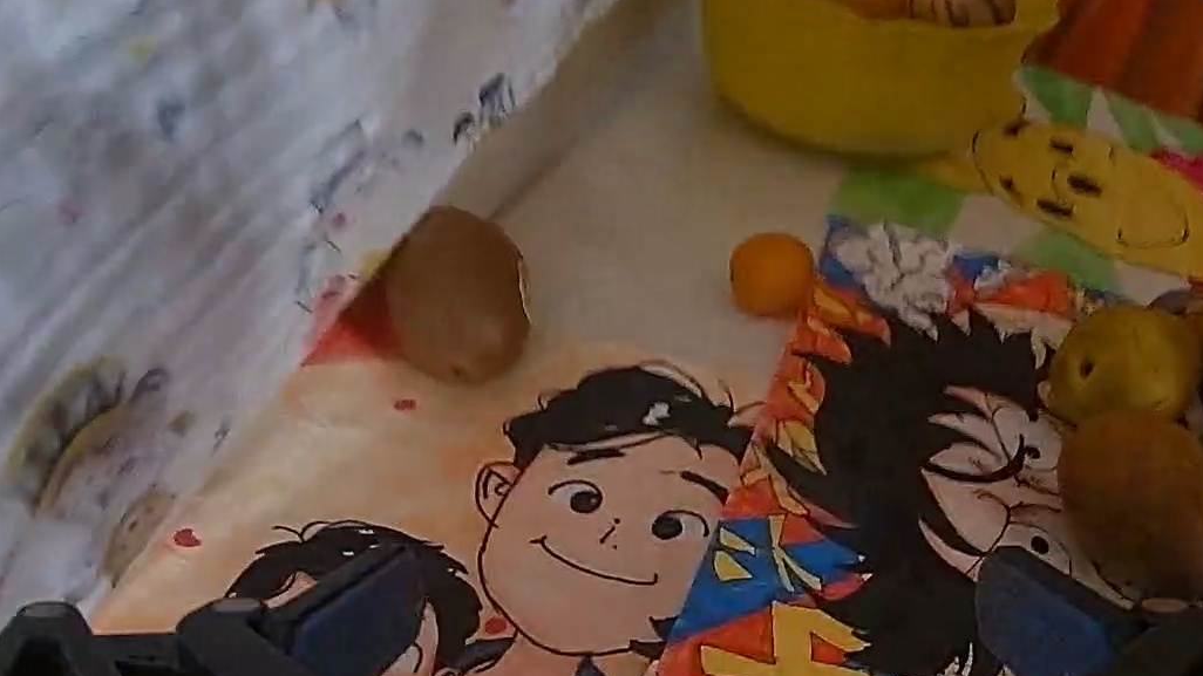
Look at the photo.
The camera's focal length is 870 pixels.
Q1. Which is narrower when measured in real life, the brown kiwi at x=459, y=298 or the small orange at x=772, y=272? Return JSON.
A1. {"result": "small orange"}

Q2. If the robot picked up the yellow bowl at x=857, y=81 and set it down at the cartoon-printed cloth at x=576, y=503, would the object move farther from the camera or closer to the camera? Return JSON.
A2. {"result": "closer"}

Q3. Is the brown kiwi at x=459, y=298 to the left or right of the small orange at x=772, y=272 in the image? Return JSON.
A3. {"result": "left"}

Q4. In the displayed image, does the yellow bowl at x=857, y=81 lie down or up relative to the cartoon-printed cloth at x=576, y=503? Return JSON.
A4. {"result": "up"}

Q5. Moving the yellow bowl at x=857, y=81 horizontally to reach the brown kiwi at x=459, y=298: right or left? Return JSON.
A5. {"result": "left"}

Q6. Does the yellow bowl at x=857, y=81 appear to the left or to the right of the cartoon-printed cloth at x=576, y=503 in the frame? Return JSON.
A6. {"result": "right"}

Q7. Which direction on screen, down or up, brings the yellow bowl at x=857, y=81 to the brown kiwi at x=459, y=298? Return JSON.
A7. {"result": "down"}

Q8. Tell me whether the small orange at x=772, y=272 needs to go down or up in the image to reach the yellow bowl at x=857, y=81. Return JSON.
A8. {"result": "up"}

